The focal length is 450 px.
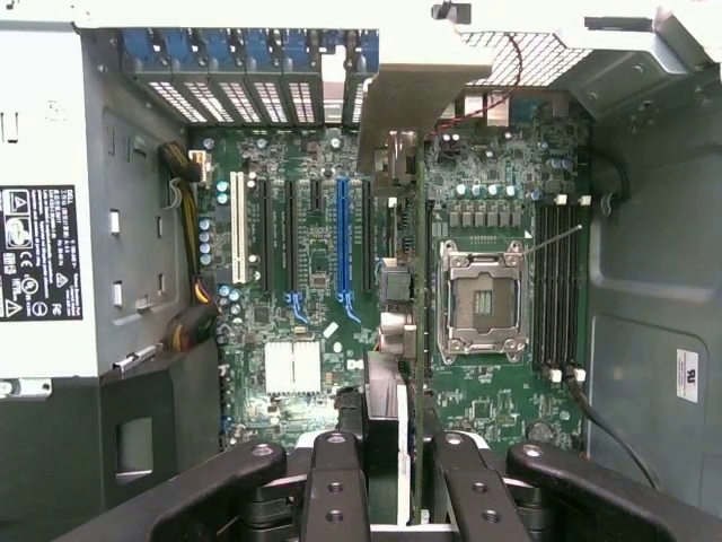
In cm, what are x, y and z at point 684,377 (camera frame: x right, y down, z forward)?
(20.2, 6.3, 27.4)

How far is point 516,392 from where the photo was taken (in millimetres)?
378

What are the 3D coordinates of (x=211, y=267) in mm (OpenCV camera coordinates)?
(-119, -8, 355)

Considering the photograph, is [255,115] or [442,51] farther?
[255,115]

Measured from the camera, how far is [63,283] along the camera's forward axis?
0.211 m

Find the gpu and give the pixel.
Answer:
(386, 395)

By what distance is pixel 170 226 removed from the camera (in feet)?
1.044

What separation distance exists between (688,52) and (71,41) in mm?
305

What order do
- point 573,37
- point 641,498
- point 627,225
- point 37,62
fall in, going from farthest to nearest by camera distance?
point 627,225, point 573,37, point 37,62, point 641,498

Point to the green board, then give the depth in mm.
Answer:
(306, 328), 363 mm

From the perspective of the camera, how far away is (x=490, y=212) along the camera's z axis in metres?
0.363

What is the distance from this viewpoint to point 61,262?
21.1 cm

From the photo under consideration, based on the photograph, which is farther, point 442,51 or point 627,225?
point 627,225

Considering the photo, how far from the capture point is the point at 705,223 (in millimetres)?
252

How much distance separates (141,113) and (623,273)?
1.162 feet

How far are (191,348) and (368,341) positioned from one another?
0.140 meters

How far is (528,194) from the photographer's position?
1.198 ft

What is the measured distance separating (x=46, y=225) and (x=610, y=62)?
0.324m

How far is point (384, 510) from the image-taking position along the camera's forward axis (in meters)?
0.115
